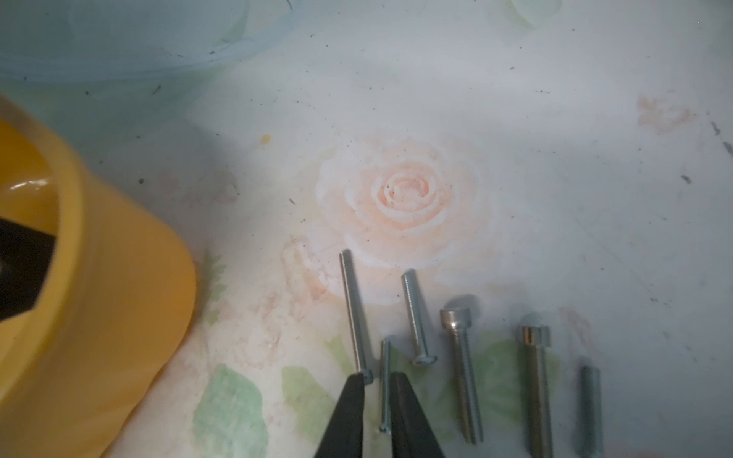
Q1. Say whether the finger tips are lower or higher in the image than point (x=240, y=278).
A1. lower

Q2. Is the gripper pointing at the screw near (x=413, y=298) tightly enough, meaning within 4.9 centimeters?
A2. yep

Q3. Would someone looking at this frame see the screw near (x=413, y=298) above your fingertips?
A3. yep

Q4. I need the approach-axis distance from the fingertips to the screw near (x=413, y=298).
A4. 0.035 meters

